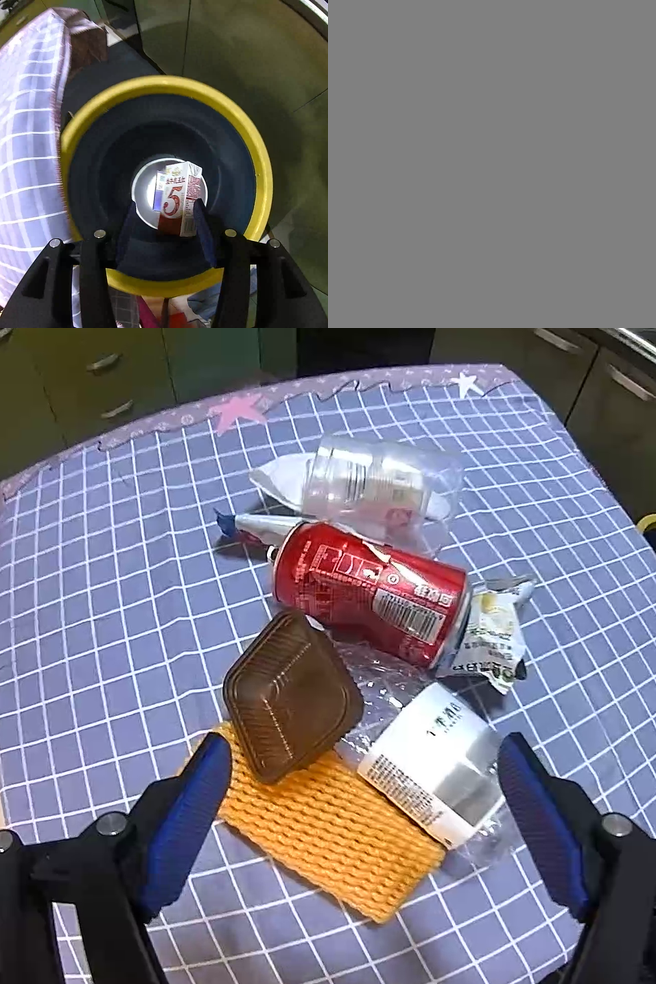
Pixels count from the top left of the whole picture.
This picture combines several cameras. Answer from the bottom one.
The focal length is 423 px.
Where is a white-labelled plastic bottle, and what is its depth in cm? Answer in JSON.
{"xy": [437, 766], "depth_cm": 18.7}
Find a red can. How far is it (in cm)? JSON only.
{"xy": [375, 591], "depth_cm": 22.3}
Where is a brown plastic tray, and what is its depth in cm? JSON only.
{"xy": [289, 707], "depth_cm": 20.0}
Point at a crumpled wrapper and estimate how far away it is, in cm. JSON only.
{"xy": [495, 629], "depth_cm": 24.3}
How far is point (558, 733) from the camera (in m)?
0.252
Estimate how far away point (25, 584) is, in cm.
26.3
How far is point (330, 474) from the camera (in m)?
0.273
